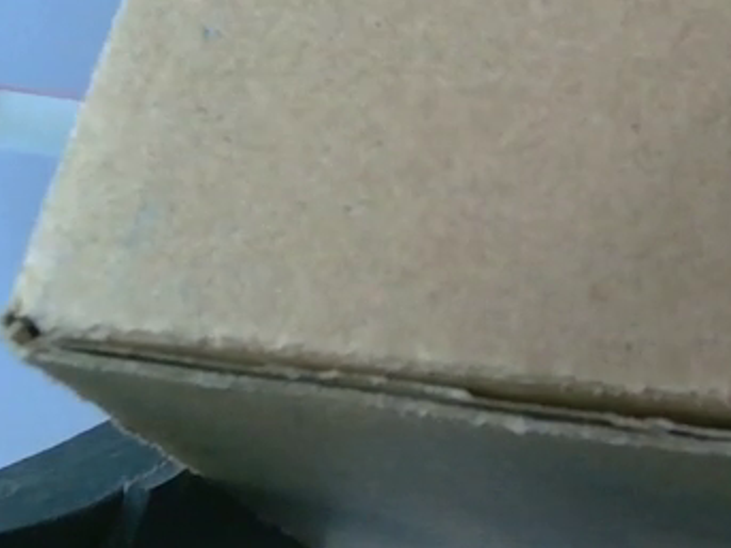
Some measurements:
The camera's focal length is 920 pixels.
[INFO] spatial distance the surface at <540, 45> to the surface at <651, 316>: 2.4 centimeters
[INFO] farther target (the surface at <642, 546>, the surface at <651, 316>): the surface at <642, 546>
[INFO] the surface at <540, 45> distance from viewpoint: 7.0 centimeters
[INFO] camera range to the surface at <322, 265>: 6.7 centimeters
